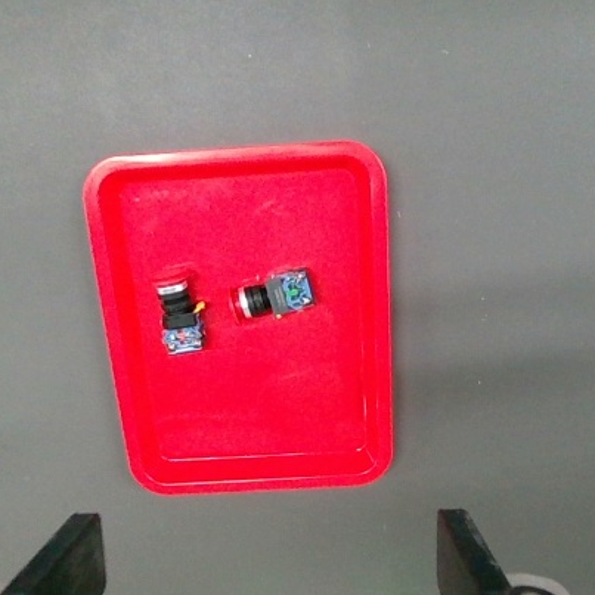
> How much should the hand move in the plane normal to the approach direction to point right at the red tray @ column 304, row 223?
right by 0.006 m / up by 0.130 m
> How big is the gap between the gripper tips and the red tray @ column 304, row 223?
0.401 m
